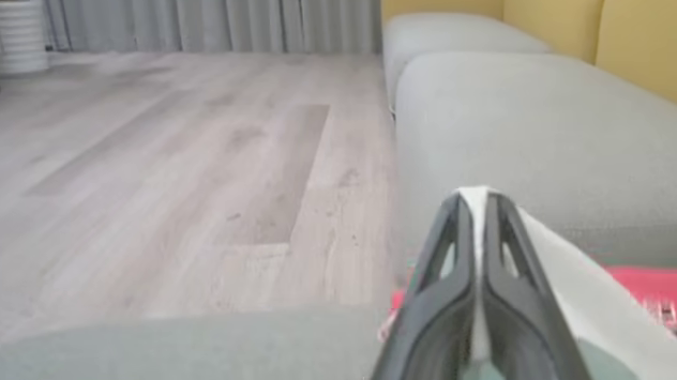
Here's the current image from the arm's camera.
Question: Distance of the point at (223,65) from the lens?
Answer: 311.2 centimeters.

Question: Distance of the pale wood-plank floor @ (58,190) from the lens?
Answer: 158.1 centimeters.

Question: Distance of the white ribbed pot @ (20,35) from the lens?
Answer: 283.7 centimeters.

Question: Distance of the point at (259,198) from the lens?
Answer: 145.2 centimeters.

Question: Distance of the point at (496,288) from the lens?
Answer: 7.9 centimeters.

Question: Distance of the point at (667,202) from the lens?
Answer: 53.7 centimeters.

